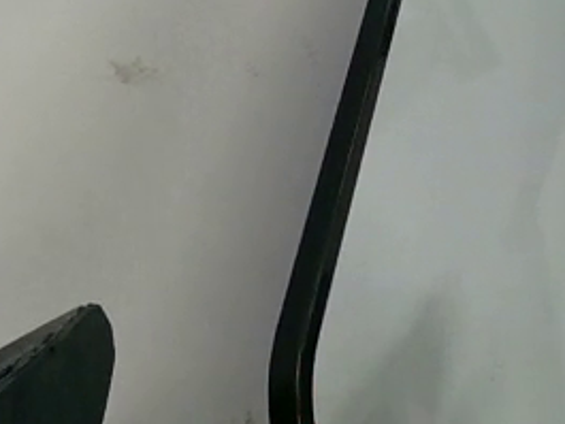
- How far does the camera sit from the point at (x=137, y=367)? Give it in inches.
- 12.7 in
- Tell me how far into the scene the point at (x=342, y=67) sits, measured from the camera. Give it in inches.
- 16.9 in
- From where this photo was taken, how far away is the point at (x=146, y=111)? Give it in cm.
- 37.4 cm
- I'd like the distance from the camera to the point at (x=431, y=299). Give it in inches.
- 6.7 in
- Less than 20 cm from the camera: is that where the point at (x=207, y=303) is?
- No
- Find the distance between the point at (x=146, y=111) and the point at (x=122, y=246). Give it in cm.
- 6.5 cm
